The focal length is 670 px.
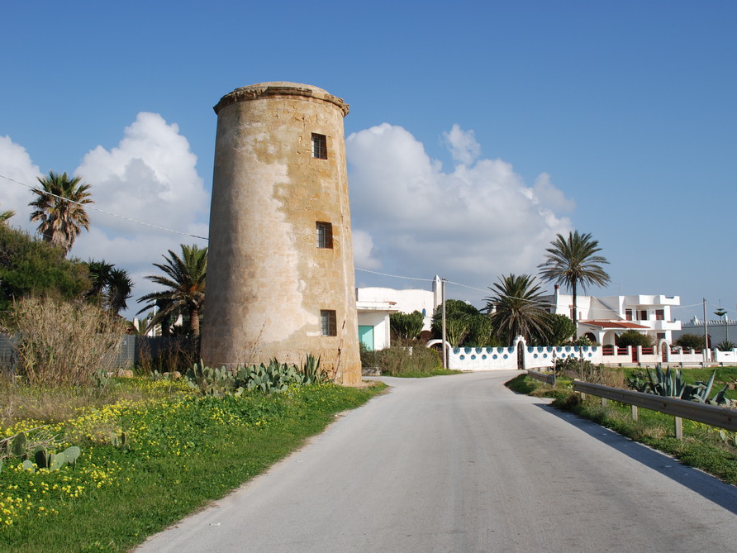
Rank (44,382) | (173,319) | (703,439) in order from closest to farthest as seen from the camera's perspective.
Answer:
(703,439)
(44,382)
(173,319)

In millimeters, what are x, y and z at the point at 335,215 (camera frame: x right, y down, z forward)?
(-1296, -2371, 25942)

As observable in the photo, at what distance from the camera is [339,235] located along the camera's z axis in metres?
26.1

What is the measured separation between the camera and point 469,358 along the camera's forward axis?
5174 centimetres

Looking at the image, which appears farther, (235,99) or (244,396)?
(235,99)

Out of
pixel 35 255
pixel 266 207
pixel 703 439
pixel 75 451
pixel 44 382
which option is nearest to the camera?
pixel 75 451

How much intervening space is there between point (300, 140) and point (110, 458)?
1784cm

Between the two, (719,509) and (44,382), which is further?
(44,382)

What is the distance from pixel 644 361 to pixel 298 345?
149 feet

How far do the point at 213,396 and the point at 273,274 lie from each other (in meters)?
8.43

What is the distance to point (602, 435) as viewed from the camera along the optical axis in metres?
12.5

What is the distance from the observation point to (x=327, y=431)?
14.0m

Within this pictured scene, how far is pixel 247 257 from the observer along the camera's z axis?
2444 centimetres

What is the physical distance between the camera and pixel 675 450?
10.1 meters

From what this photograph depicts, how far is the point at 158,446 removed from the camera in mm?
10067

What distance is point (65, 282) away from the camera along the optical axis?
35.5 m

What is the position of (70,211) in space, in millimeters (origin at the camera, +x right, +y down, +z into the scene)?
(-17934, -3934, 40529)

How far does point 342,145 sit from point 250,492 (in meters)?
20.8

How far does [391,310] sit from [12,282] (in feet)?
87.5

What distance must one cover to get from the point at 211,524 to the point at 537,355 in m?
50.4

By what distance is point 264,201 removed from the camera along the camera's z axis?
24632mm

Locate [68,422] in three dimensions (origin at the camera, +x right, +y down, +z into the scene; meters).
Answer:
(-5.13, 2.50, 11.49)

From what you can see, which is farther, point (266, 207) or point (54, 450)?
point (266, 207)
